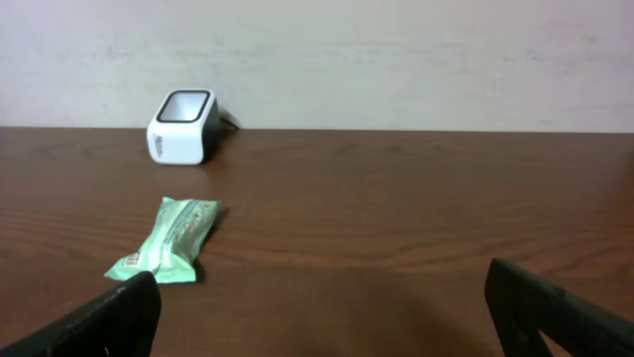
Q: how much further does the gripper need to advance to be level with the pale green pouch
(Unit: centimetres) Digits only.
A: 15.8
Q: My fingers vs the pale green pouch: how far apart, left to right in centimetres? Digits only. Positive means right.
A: -13.0
